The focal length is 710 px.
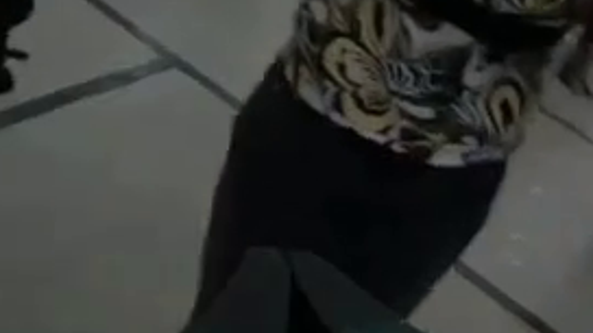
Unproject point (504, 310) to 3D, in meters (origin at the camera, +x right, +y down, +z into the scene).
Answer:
(0.670, 0.468, 2.360)

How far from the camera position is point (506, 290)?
2440 millimetres

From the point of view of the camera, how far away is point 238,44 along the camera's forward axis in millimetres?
3023

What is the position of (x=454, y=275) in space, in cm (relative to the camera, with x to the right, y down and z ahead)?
(51.5, 36.0, 238.7)

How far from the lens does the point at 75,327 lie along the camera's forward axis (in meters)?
1.613

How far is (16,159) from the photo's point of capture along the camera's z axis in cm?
194.6

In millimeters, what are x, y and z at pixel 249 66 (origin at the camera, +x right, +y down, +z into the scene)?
(-201, -416, 2932)

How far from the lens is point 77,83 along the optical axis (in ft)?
7.667

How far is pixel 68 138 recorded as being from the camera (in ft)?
6.897

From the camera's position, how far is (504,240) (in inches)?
105.78

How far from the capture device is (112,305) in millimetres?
1703

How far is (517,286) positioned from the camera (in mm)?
2494

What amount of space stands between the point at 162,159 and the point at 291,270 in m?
2.165
